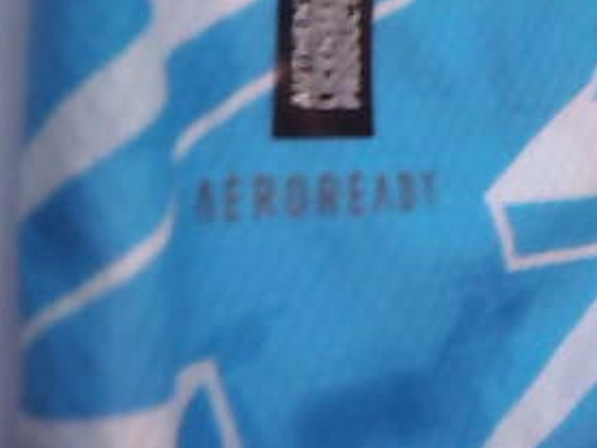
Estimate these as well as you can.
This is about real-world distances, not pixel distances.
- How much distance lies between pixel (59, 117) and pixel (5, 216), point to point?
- 0.5 in.
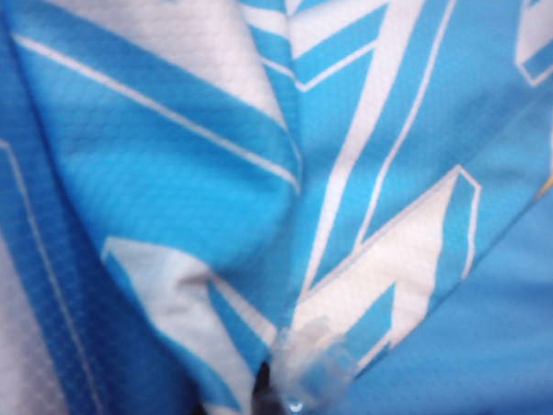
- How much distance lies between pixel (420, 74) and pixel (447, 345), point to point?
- 3.8 in.
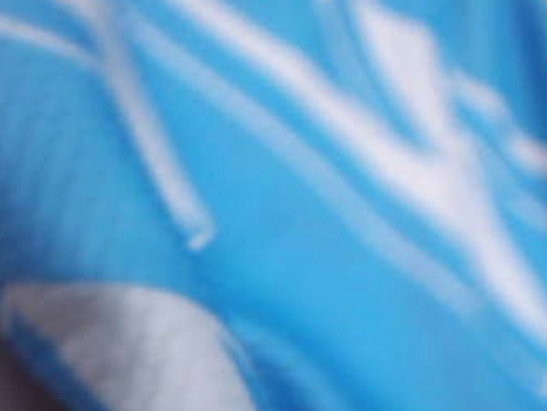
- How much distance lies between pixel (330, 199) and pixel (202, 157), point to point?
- 1.0 in.
